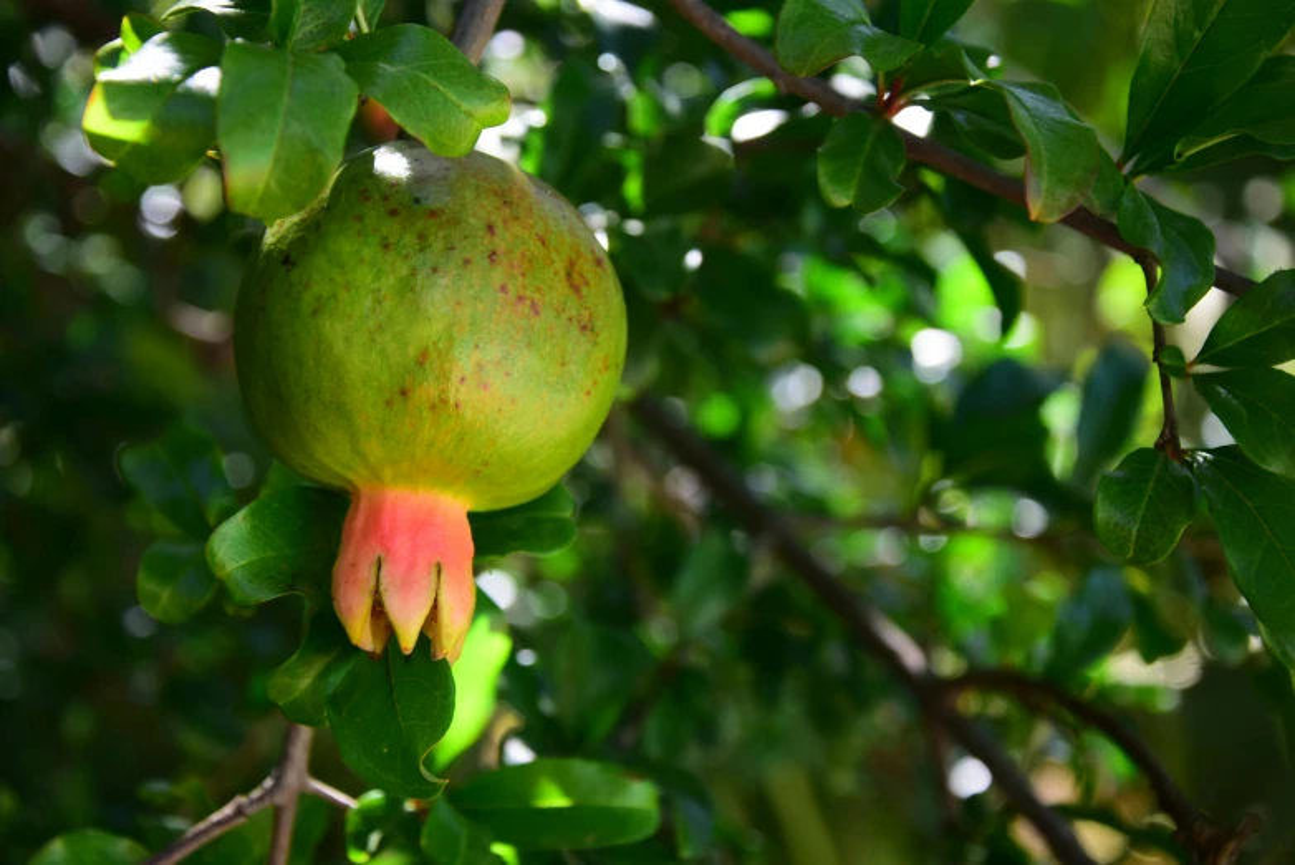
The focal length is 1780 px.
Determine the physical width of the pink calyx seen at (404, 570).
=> 25 millimeters
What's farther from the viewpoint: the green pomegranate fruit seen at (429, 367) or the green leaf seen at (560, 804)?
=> The green leaf
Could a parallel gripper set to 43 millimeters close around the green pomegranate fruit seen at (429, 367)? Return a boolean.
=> False
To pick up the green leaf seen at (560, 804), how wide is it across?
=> 20 millimeters
